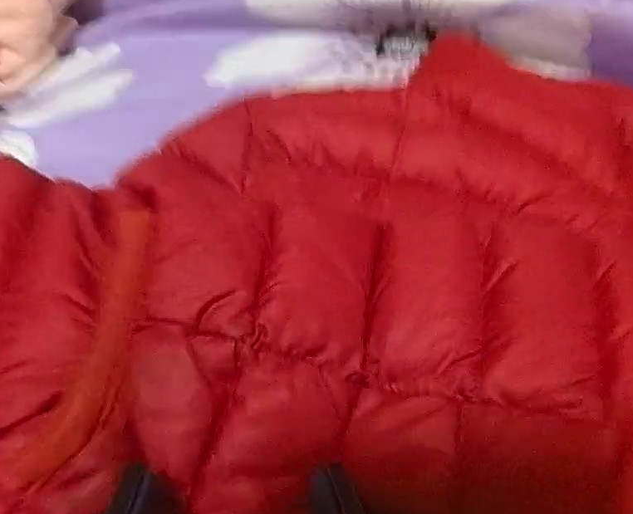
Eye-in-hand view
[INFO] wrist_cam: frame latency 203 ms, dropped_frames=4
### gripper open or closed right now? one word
Open

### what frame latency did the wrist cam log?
The logged frame latency was 203 ms.

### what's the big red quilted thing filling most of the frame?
It's a puffer jacket.

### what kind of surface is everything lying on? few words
purple fabric with white patterns

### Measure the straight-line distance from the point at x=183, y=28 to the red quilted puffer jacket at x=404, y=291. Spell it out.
thirty-four centimetres

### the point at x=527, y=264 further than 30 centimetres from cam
no

